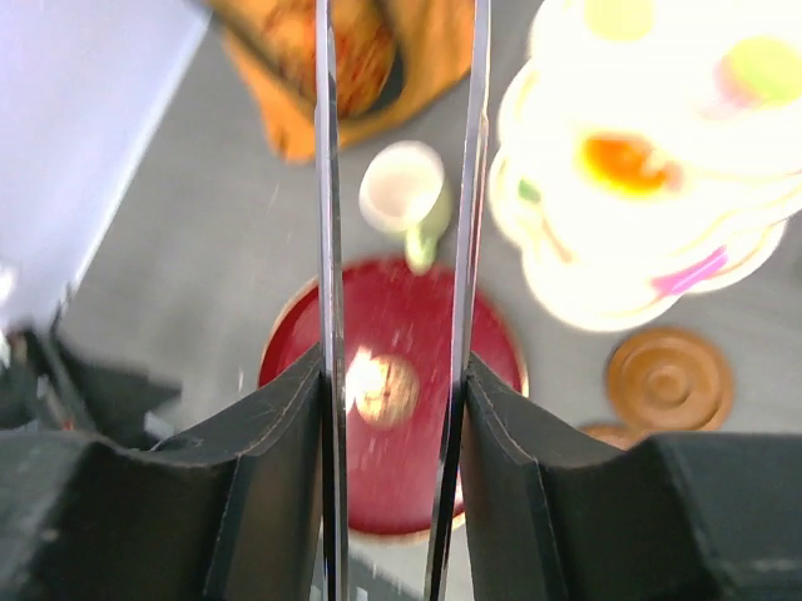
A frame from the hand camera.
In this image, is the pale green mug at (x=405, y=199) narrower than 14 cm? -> Yes
